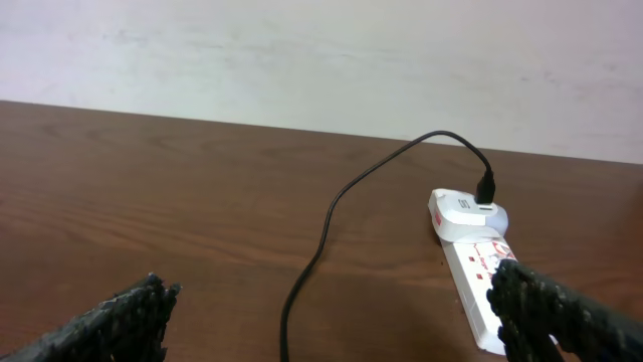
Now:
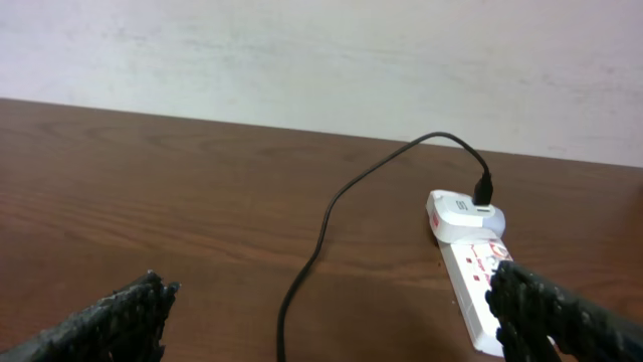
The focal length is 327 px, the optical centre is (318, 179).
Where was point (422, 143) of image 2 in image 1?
[424, 142]
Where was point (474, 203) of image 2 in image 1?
[477, 202]
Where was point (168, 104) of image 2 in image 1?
[168, 105]
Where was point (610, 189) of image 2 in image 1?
[612, 187]
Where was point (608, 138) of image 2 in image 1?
[609, 135]
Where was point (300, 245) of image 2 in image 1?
[303, 245]
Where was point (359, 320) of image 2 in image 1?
[362, 319]
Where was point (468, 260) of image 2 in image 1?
[471, 259]
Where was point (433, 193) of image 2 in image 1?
[435, 192]
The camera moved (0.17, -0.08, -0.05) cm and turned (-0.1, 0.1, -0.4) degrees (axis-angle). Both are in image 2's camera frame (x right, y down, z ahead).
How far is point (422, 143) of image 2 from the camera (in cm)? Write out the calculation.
Same point in image 1: (424, 142)
Lens distortion: small
With the camera's turn undone = (424, 142) rotated by (0.1, -0.1, 0.4) degrees = (424, 142)
Disparity in x = 424 − 422 = 2 px, too small to triangulate
Estimated depth ≈ 61.6 cm
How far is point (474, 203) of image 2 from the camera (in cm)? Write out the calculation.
Same point in image 1: (477, 202)
Lens distortion: small
With the camera's turn undone = (477, 202) rotated by (0.1, -0.1, 0.4) degrees = (476, 203)
Disparity in x = 476 − 474 = 2 px, too small to triangulate
Estimated depth ≈ 33.9 cm
